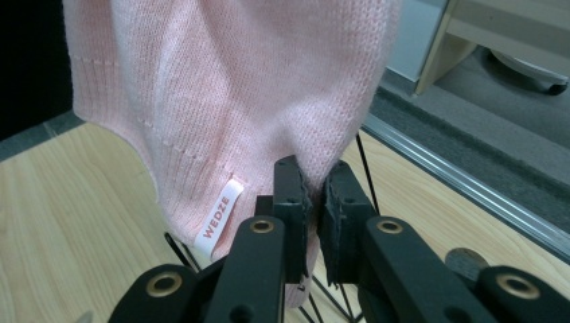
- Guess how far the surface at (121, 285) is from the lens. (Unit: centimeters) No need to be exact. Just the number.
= 32
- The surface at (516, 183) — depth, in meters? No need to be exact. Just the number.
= 1.08
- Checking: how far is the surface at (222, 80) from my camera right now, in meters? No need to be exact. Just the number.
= 0.13
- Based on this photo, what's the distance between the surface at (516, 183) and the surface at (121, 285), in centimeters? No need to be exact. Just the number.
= 129
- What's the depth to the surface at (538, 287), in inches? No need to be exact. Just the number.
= 2
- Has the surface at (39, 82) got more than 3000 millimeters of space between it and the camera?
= No.
